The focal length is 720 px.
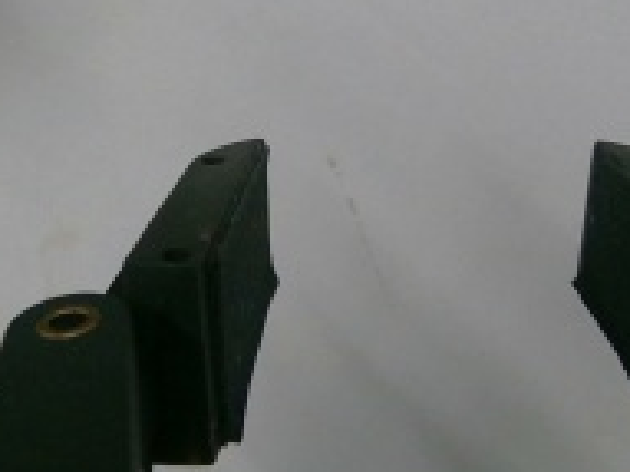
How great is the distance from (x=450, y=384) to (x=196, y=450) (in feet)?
0.286

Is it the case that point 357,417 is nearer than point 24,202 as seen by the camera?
Yes

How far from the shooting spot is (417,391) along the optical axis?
15.7cm

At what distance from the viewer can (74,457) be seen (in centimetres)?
5.7

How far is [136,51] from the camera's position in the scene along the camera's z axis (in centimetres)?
21.0

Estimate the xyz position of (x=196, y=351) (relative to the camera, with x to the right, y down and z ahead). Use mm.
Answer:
(-12, 12, 76)

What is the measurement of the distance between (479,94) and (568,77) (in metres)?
0.025

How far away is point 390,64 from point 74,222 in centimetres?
9.4

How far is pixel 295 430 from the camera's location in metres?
0.156

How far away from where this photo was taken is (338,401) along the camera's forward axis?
158 mm

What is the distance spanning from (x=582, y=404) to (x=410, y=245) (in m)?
0.051

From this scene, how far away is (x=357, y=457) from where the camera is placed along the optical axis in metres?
0.152

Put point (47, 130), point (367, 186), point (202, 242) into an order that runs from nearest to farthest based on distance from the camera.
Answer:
point (202, 242), point (367, 186), point (47, 130)

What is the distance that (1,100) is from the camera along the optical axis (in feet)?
0.683

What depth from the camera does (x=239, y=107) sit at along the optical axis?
196mm

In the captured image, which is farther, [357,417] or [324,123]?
[324,123]

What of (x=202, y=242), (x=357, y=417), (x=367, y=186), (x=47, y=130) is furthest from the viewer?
(x=47, y=130)

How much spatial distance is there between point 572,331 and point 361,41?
99 mm

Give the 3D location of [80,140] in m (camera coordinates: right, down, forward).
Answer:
(-0.063, -0.026, 0.198)

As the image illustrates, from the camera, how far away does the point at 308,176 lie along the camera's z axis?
0.602 feet

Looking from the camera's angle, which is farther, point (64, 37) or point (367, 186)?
point (64, 37)

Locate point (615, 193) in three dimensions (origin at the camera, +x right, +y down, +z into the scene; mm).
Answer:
(40, -6, 92)

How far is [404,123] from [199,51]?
0.065 m
